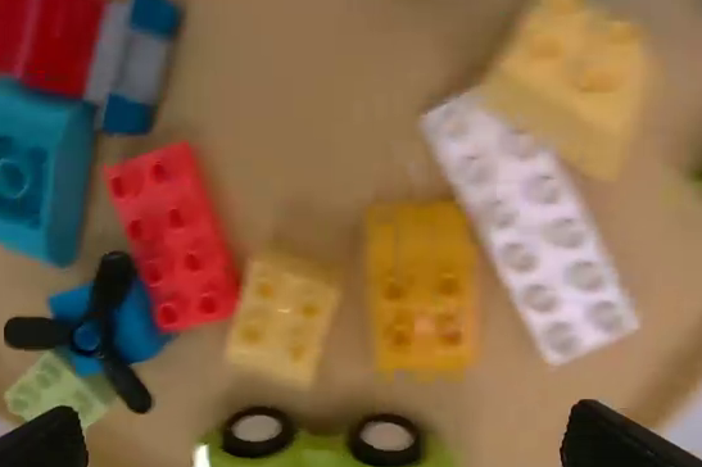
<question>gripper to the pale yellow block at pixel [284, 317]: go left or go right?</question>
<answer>left</answer>
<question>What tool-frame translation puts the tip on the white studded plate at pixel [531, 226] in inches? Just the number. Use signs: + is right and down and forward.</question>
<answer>(2.6, -0.3, 3.1)</answer>
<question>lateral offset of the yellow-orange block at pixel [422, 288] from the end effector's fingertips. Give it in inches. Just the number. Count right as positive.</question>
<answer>1.2</answer>
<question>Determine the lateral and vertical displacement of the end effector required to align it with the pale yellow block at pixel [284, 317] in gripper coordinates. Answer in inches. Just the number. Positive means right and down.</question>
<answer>(-0.5, 0.8)</answer>
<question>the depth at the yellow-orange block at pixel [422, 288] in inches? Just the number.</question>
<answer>6.3</answer>
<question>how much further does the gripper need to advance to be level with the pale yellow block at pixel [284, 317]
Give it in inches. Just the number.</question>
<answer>2.8</answer>
